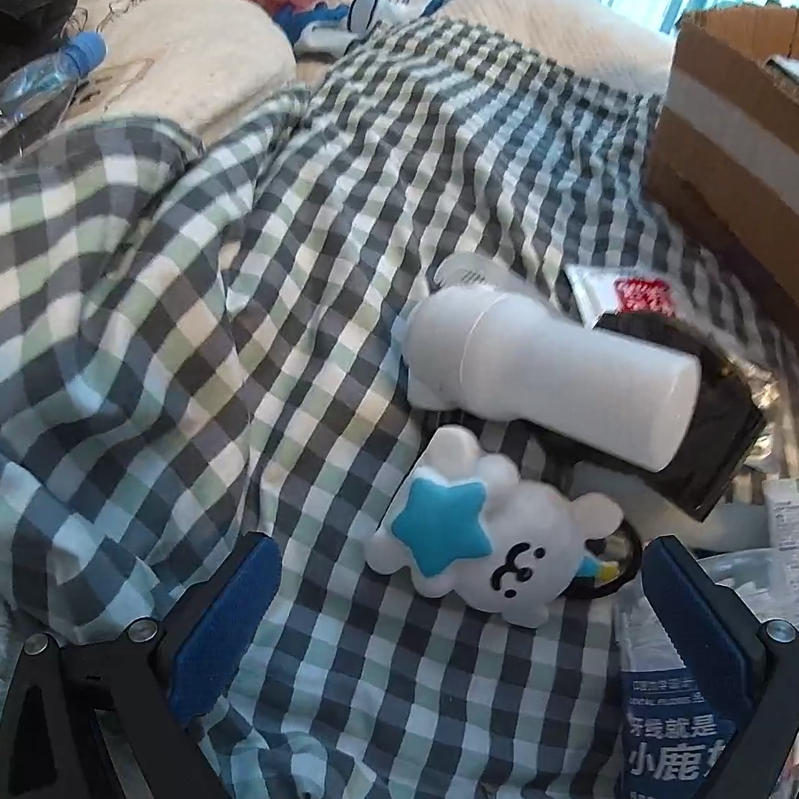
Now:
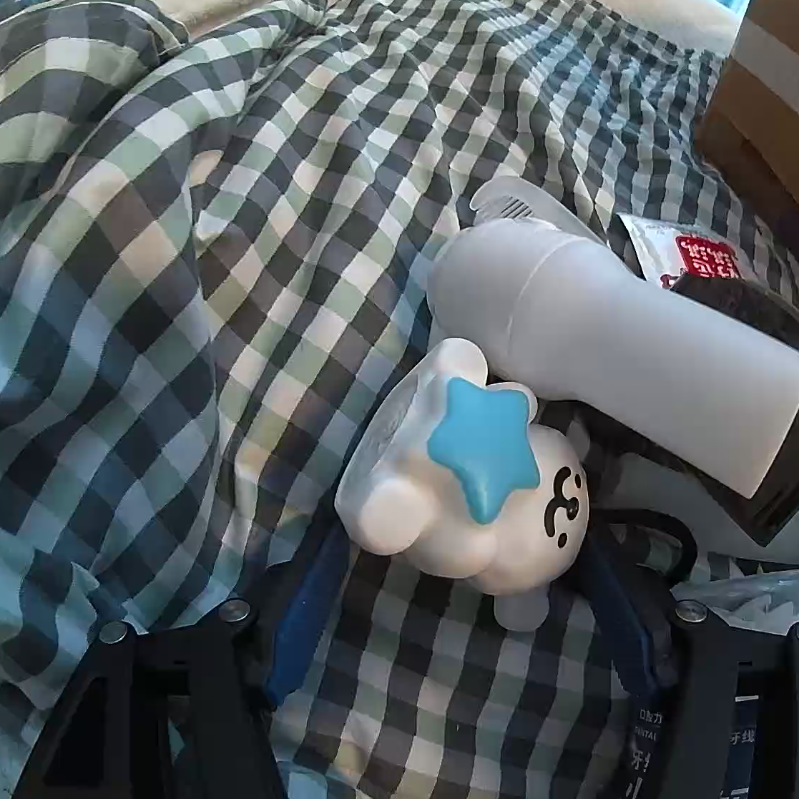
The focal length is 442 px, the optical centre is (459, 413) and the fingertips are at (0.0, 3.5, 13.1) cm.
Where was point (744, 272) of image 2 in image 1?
[680, 302]
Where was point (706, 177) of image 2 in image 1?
[647, 221]
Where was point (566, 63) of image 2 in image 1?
[521, 129]
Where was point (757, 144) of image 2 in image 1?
[693, 181]
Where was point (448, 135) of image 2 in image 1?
[417, 213]
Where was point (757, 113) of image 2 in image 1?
[689, 154]
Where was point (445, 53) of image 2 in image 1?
[413, 136]
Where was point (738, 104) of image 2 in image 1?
[672, 148]
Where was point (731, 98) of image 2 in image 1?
[666, 143]
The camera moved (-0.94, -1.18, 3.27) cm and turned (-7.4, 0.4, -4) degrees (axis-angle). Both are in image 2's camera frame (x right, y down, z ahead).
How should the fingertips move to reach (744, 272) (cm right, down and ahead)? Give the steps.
Match in image 1: (680, 302)
Lens distortion: too large to triangulate
Estimated depth ≈ 14.8 cm
Right of the camera ≈ 11.8 cm
Down from the camera ≈ -5.8 cm
Offset = (right, down, depth) - fingertips = (11.8, -5.8, 14.8) - (0.0, 3.5, 13.1) = (11.8, -9.3, 1.7) cm
Is that point where the fingertips would close? no
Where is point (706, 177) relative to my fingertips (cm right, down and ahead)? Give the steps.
Match in image 1: (647, 221)
Lens distortion: too large to triangulate
Estimated depth ≈ 17.4 cm
Right of the camera ≈ 12.5 cm
Down from the camera ≈ -11.9 cm
Offset = (right, down, depth) - fingertips = (12.5, -11.9, 17.4) - (0.0, 3.5, 13.1) = (12.5, -15.4, 4.3) cm
Is that point where the fingertips would close? no
